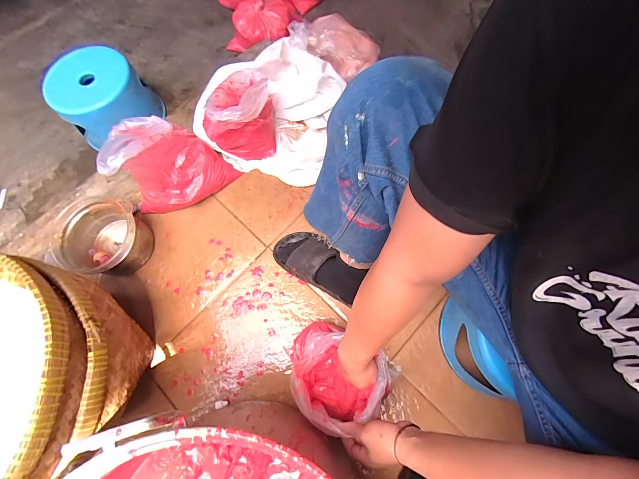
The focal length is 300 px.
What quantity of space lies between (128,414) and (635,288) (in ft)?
2.628

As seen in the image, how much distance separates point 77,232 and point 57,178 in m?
0.268

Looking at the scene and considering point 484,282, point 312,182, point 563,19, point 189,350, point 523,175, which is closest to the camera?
point 563,19

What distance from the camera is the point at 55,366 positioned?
376 mm

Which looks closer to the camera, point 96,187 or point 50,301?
point 50,301

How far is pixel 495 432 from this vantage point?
566 mm

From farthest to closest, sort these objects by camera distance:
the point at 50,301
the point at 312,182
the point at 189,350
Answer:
the point at 312,182
the point at 189,350
the point at 50,301

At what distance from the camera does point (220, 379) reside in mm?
639

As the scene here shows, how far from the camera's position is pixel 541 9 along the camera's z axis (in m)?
0.182

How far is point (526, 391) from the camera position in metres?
0.372

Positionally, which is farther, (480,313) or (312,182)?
(312,182)

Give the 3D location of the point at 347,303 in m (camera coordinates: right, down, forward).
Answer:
(0.062, 0.141, 0.653)

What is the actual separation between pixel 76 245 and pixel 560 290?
2.747ft

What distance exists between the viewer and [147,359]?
0.624 meters

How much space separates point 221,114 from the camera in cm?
55.3

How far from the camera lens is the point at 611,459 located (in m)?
0.241

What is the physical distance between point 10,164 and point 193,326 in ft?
2.280

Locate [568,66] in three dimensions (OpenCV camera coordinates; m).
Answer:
(0.165, -0.115, 0.196)

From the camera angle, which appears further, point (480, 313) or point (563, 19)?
point (480, 313)

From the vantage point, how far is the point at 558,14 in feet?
0.601

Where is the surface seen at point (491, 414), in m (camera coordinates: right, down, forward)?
(0.339, 0.346, 0.583)

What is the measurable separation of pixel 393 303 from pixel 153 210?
0.642 meters

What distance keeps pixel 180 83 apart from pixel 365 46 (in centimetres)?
54.7
